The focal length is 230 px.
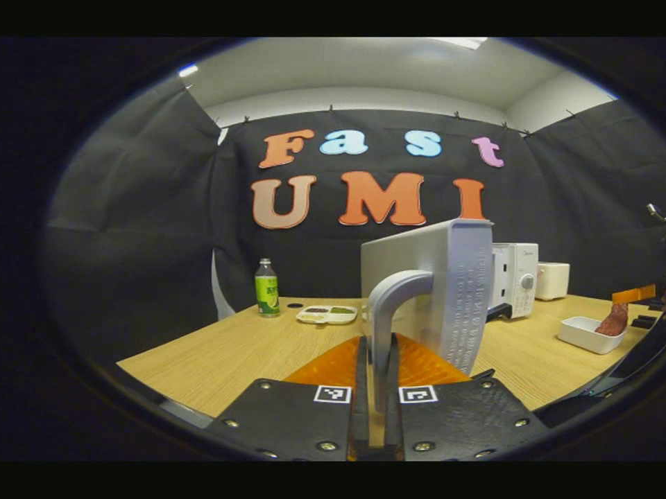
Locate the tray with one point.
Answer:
(584, 333)

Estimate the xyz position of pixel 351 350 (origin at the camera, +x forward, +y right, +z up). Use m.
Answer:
(0.118, 0.009, -0.067)

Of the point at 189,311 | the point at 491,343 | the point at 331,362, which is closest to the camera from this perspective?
the point at 331,362

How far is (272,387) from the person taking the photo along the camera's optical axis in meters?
0.073

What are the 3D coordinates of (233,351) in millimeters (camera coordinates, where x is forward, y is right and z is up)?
(354, -200, -215)

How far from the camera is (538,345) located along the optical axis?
235 mm

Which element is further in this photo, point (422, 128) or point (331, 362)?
point (422, 128)

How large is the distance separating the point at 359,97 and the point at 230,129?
1.089 metres

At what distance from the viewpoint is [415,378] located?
81 mm

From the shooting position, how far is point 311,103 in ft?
4.509

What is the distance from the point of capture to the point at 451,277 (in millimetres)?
109

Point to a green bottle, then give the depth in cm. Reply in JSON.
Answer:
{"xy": [265, 288], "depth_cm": 57.3}

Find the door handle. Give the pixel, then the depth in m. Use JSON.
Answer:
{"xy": [386, 312], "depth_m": 0.121}

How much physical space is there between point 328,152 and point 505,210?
3.159ft

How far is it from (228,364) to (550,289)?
35.72 inches

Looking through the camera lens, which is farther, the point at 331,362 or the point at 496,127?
the point at 496,127

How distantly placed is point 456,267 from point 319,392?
0.100 meters

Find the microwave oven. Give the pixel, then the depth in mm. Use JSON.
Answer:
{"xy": [515, 277], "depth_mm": 392}

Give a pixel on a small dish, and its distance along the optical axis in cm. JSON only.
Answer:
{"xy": [327, 314], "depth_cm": 60.1}

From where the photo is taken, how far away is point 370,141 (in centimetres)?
97.8

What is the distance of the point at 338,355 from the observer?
0.368ft

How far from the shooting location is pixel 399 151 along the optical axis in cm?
95.2
